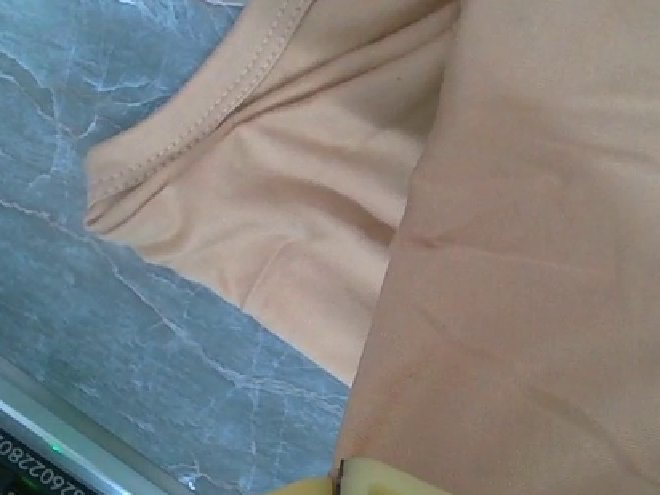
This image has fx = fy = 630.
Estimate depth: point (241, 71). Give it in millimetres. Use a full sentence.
Looking through the camera, point (241, 71) is about 153 mm away.

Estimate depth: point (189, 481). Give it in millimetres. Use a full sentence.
Looking through the camera, point (189, 481) is about 216 mm away.

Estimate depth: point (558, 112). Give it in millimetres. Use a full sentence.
Looking through the camera, point (558, 112) is about 143 mm away.

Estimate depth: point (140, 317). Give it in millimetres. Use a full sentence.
Looking through the camera, point (140, 317) is about 191 mm away.

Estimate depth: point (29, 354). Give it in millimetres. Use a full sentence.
Looking through the camera, point (29, 354) is about 203 mm away.

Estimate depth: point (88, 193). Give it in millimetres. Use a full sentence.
Looking through the camera, point (88, 193) is about 164 mm away.

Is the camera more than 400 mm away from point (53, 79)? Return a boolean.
False

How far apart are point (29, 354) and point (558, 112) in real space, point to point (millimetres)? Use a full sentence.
The vector from point (29, 354) to point (558, 112) has a length of 174 mm.

